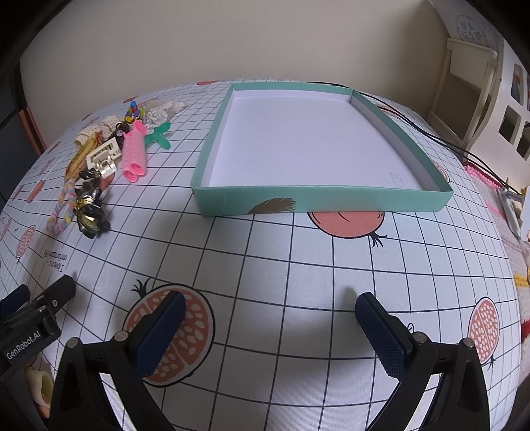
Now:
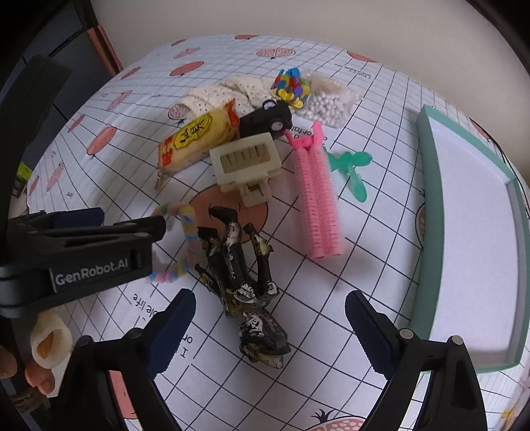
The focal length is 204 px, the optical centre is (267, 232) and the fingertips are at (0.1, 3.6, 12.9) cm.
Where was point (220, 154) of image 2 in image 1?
[90, 156]
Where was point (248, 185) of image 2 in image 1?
[101, 163]
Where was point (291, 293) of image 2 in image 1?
[119, 203]
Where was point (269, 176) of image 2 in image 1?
[114, 157]
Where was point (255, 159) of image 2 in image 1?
[106, 151]
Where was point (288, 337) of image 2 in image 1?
[112, 224]
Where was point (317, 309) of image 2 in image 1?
[132, 205]
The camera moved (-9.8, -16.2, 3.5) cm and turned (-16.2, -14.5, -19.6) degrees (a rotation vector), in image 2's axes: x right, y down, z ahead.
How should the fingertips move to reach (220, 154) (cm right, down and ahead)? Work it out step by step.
In image 1: (90, 156)
Lens distortion: too large to triangulate
Depth ≈ 14.9 cm
Right of the camera ≈ -3.7 cm
Down from the camera ≈ -6.1 cm
From the fingertips = (right, down, depth) - fingertips = (-3.7, -6.1, 14.9) - (0.1, 3.6, 12.9) = (-3.8, -9.7, 2.0) cm
Would closing now pinch that exact spot? no
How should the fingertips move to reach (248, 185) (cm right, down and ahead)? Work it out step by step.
In image 1: (101, 163)
Lens distortion: too large to triangulate
Depth ≈ 15.1 cm
Right of the camera = (x - centre x) * depth / focal length = (248 - 267) * 15.1 / 204 = -1.4 cm
Down from the camera = (y - centre y) * depth / focal length = (185 - 232) * 15.1 / 204 = -3.5 cm
From the fingertips = (right, down, depth) - fingertips = (-1.4, -3.5, 15.1) - (0.1, 3.6, 12.9) = (-1.5, -7.1, 2.2) cm
Would closing now pinch that exact spot? no
